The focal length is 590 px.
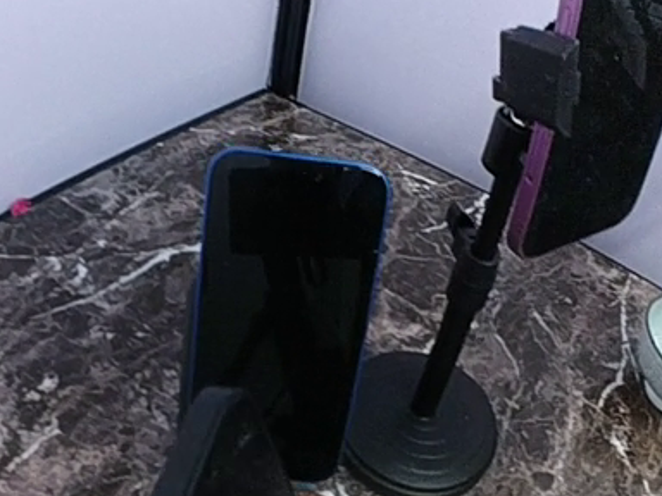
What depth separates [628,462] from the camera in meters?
0.377

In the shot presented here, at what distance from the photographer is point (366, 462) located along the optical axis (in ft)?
1.090

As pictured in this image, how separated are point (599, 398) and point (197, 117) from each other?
52.3cm

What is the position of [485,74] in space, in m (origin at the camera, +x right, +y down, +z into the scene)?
(0.178, -0.195, 0.641)

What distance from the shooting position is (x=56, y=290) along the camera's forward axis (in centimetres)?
40.8

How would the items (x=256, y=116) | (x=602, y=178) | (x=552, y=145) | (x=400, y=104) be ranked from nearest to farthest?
(x=552, y=145) < (x=602, y=178) < (x=256, y=116) < (x=400, y=104)

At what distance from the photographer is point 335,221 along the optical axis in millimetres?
228

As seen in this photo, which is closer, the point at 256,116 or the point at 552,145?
the point at 552,145

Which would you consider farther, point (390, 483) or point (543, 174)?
point (390, 483)

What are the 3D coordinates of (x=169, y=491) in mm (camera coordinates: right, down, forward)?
(-25, 39, 87)

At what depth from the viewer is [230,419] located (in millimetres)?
105

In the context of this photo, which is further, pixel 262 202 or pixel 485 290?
pixel 485 290

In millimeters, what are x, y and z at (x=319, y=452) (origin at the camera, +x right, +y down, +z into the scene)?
(-4, 91, 256)

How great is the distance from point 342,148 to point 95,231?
28.5 cm

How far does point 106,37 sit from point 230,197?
37.5 centimetres

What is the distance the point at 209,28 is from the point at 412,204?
298 millimetres

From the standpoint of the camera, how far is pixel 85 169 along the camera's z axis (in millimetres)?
560

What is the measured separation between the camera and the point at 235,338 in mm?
240

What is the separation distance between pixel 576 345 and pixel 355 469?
0.766ft

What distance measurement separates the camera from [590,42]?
0.490 ft

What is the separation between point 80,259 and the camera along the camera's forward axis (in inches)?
17.19

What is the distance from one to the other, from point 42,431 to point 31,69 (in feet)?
1.022

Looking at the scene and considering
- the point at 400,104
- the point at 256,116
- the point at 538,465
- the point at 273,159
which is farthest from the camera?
the point at 400,104
